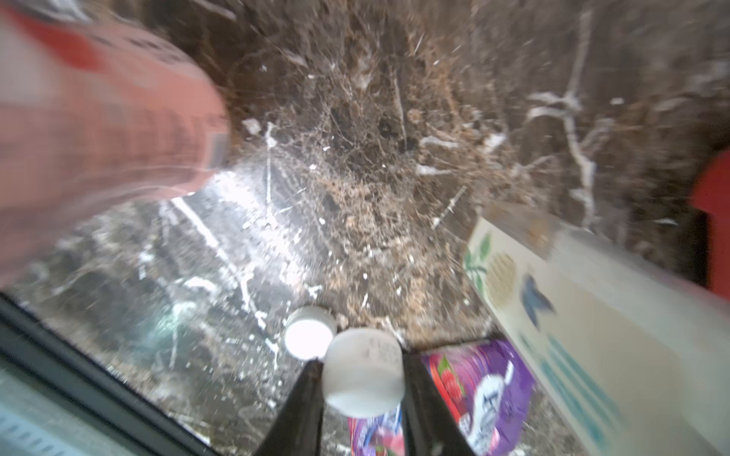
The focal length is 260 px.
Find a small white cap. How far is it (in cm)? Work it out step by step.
Pixel: (310, 331)
Edge pixels: (295, 357), (321, 308)
Size in pixels = sqrt((321 - 295)^2 + (357 - 308)^2) = 55 px
Physical size: about 4.3 cm
Distance = focal length * physical size / size in pixels = 260 * 4.3 / 55 = 20.3 cm
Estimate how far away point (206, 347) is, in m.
0.21
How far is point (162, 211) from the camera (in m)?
0.17
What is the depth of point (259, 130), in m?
0.15
